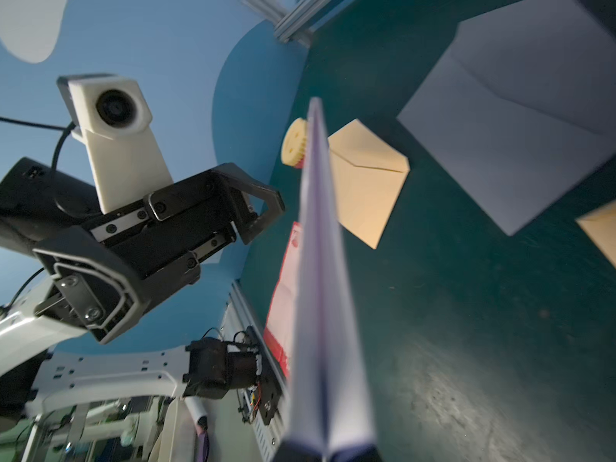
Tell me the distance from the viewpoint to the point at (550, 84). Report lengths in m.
Roughly 0.214 m.
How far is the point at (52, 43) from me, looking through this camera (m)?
Roughly 0.511 m.
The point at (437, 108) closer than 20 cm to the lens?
No.
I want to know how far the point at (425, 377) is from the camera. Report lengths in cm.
Roughly 26.5 cm.
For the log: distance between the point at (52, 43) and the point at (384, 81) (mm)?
Roughly 651 mm.
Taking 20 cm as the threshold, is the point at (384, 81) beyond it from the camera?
Yes.
